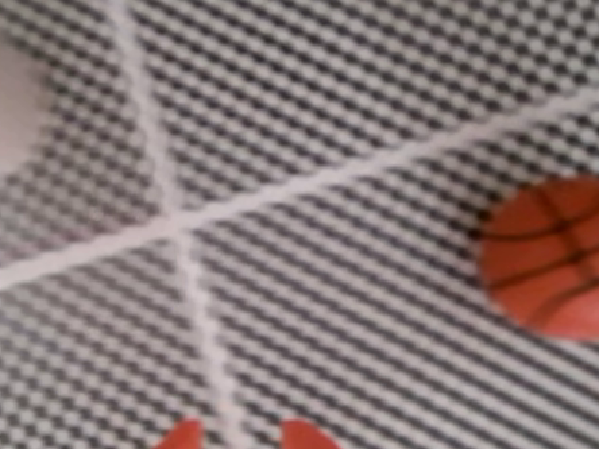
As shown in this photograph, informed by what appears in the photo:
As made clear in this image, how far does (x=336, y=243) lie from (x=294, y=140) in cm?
5.1

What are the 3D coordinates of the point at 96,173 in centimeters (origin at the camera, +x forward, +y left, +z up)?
(20.5, 9.2, 2.3)

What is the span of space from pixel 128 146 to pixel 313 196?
87 mm

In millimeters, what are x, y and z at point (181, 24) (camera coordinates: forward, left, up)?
(200, 52, 88)

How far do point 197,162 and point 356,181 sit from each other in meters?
0.072

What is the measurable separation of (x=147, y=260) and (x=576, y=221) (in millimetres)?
172

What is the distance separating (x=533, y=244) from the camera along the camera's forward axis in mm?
180

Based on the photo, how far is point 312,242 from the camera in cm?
21.7

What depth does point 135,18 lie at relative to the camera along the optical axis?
0.652 feet

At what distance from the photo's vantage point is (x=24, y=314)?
211 millimetres

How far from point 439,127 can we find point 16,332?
214 mm

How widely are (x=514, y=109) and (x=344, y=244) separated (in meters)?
0.093

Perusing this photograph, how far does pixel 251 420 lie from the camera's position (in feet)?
0.715

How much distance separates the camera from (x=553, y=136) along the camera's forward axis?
8.37 inches

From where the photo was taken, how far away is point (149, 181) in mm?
207

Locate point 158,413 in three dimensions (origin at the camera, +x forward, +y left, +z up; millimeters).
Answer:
(216, 65, -87)

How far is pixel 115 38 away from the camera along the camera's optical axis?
0.652ft

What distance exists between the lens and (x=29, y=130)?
0.191m
